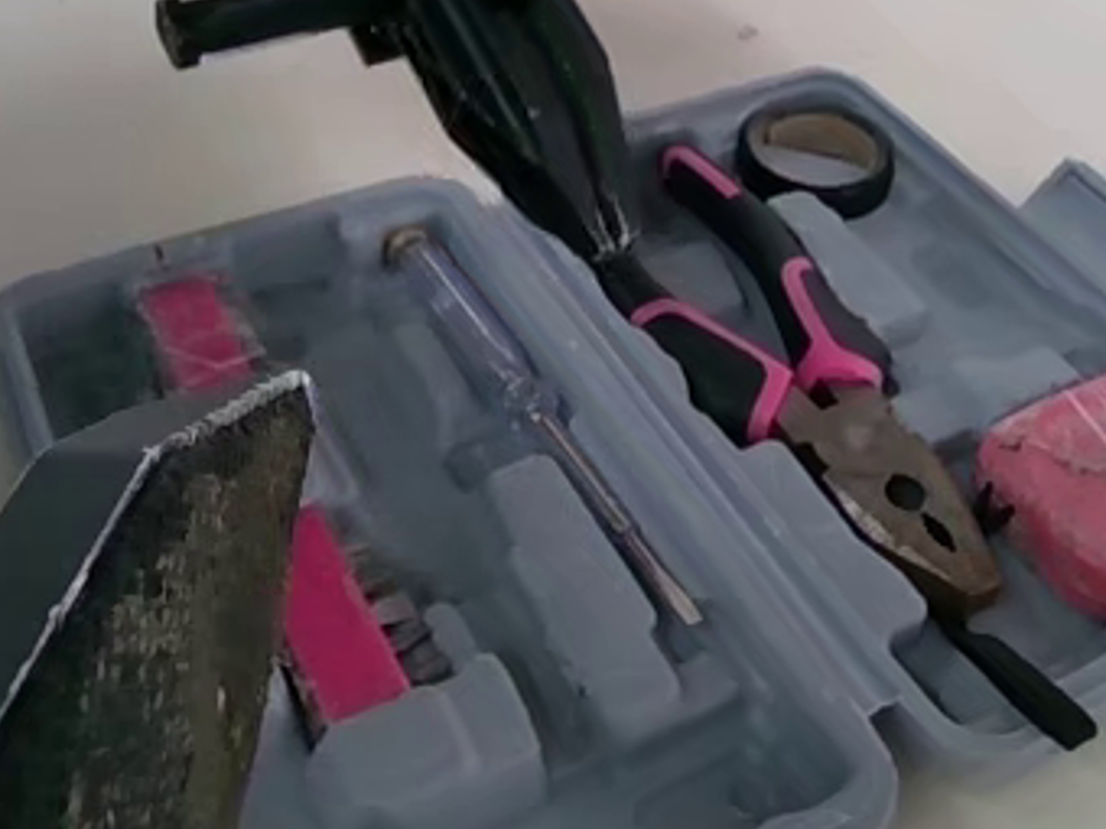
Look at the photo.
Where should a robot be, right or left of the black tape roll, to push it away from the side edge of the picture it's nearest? Right.
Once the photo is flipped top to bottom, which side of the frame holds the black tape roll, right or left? Right.
